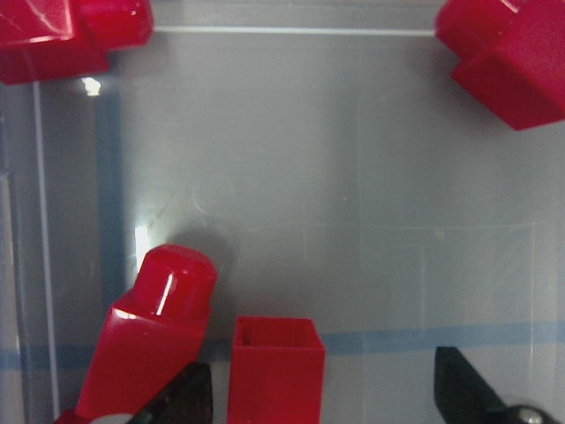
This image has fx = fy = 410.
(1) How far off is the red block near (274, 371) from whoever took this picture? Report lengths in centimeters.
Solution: About 13 centimeters.
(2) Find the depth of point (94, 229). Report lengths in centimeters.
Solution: About 16 centimeters.
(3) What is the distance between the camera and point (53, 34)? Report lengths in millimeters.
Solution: About 124 millimeters.
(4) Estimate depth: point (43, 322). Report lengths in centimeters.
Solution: About 16 centimeters.
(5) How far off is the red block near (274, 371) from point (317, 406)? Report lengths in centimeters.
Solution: About 2 centimeters.
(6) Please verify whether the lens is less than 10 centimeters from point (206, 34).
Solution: No.
